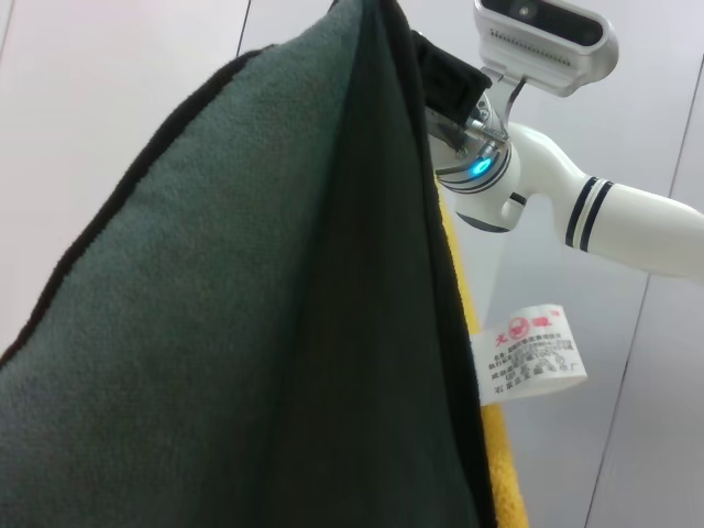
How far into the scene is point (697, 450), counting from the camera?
Roughly 115.0 centimetres.
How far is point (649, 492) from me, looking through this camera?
Roughly 115.7 centimetres.
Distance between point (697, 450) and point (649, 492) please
Roughly 10.8 centimetres.
